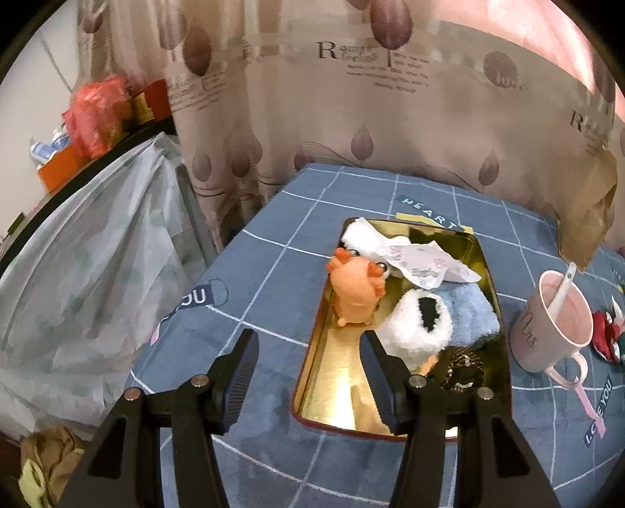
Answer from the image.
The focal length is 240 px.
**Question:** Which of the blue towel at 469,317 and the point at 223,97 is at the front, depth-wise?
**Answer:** The blue towel at 469,317.

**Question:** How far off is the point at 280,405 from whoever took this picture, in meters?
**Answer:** 0.190 m.

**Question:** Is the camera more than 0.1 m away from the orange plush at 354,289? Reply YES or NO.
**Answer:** YES.

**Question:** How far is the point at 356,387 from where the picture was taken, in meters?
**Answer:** 0.195 m.

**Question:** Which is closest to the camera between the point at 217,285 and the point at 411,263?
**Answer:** The point at 411,263.

